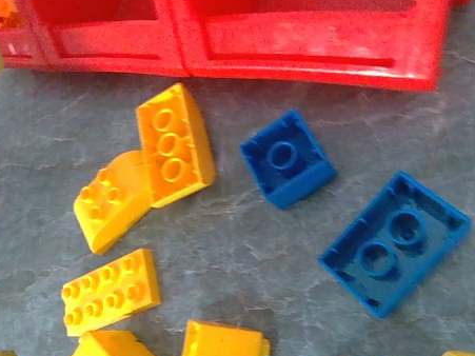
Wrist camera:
> In the robot's view, is the studded blue brick at pixel column 409, row 228 wider than 2 in? Return a boolean.
False
> Camera stays still; the studded blue brick at pixel column 409, row 228 moves. Right or left to be horizontally centred?
left
